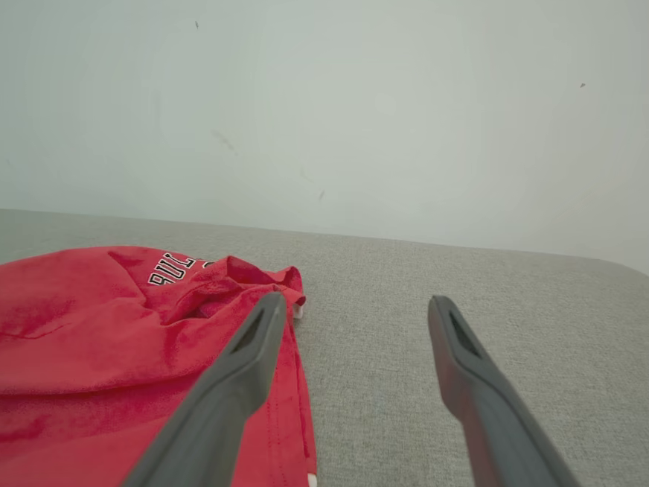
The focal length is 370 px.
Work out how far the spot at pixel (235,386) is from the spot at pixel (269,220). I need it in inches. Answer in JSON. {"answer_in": 23.1}
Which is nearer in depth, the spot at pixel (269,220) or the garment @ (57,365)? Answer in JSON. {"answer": "garment @ (57,365)"}
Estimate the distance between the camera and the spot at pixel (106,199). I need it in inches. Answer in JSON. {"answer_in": 27.3}
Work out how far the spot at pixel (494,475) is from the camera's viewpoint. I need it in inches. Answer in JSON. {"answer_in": 2.3}
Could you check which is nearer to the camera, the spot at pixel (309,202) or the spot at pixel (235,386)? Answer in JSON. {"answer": "spot at pixel (235,386)"}
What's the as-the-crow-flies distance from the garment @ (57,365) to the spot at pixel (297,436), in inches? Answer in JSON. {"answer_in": 5.3}
